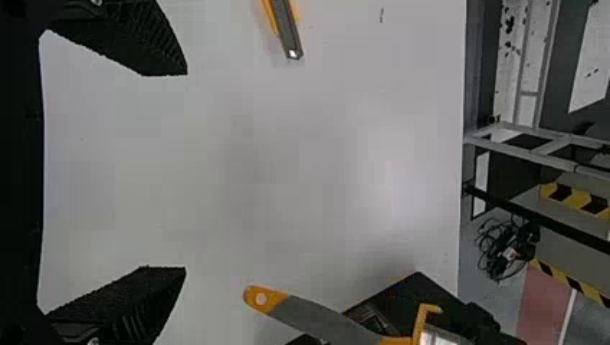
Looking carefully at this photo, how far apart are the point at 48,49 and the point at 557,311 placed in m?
4.03

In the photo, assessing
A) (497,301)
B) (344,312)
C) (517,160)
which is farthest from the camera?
(497,301)

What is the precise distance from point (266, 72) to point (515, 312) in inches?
126.42

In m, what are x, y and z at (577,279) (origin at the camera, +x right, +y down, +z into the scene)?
(1.864, 0.745, 2.117)

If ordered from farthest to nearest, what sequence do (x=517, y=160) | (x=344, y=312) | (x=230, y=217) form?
1. (x=517, y=160)
2. (x=344, y=312)
3. (x=230, y=217)

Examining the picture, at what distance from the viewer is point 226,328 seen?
413mm

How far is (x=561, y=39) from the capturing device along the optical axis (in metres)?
1.70

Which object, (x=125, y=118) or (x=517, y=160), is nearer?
(x=125, y=118)

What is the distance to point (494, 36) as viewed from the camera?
1478 mm

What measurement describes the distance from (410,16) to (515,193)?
206.4cm

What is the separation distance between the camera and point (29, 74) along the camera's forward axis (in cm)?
8.1

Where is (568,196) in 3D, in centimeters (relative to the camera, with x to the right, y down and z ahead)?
(170.8, 16.3, 200.0)

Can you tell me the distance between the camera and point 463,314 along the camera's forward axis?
445 mm

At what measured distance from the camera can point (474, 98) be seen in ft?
5.11

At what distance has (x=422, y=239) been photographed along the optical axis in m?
0.53

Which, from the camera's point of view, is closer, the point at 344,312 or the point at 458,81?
the point at 458,81

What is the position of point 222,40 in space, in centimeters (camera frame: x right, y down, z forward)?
(-8.0, -12.6, 30.1)

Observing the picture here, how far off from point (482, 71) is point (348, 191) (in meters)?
1.45

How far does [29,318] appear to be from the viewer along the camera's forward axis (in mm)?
81

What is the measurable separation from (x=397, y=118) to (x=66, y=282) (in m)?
0.42

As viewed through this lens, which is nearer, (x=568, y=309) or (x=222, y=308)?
(x=222, y=308)

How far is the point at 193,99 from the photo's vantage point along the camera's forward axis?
1.005 ft

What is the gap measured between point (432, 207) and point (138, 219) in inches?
16.94
